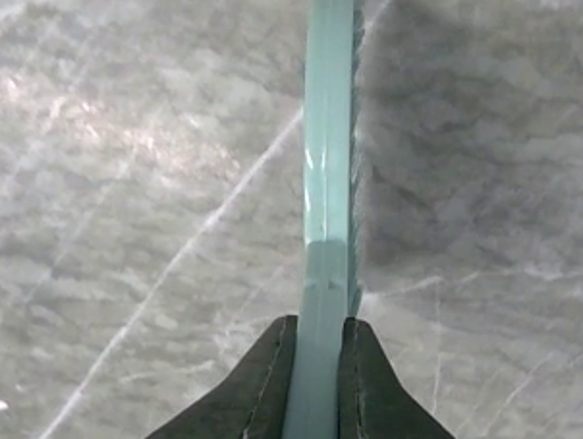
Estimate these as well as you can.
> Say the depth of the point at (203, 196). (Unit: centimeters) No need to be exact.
about 31 centimeters
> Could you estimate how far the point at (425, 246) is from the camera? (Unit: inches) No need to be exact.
about 12 inches
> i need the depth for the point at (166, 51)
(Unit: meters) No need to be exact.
about 0.29 meters
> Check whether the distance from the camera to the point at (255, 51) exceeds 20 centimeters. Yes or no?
yes
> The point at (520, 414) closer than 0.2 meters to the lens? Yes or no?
no
